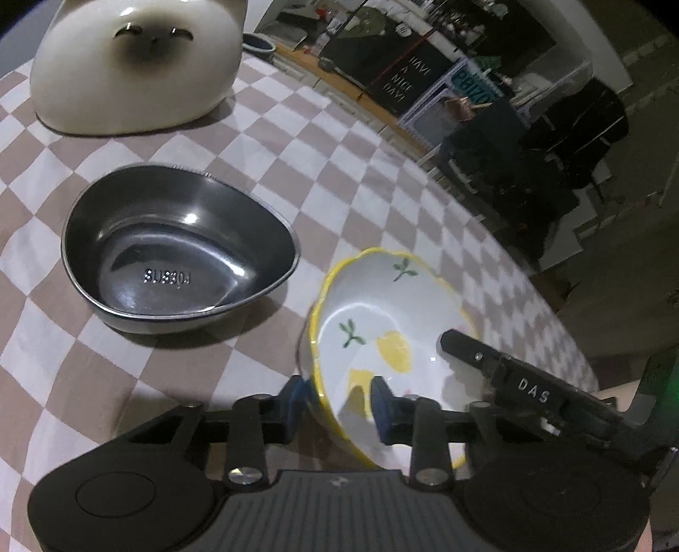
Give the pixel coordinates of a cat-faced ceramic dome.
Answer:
[136,68]

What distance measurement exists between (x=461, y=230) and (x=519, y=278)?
0.501 ft

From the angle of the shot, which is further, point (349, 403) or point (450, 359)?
point (450, 359)

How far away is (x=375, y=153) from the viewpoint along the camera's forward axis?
1.098 ft

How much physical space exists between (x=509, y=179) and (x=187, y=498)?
2.005 meters

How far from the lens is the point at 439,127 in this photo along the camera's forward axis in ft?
5.131

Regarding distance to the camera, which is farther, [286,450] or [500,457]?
[286,450]

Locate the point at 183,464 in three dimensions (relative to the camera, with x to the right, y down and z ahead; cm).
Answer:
(-3.5, 3.5, 5.9)

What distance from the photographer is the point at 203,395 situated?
6.01 inches

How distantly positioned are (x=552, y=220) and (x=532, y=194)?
260mm

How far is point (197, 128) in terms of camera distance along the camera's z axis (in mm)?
209

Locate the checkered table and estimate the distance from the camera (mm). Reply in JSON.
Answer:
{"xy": [382, 191], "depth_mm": 314}

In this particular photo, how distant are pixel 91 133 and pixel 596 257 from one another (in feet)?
9.918

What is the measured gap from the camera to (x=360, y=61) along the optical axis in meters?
1.404

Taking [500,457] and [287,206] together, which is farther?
[287,206]

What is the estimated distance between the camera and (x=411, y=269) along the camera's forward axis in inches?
9.02

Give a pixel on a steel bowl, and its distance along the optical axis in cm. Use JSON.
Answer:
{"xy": [178, 251], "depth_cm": 16.4}

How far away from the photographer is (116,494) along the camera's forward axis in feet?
0.147

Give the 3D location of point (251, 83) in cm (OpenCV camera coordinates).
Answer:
(-9.2, -24.2, 26.7)

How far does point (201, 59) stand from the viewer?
0.495ft
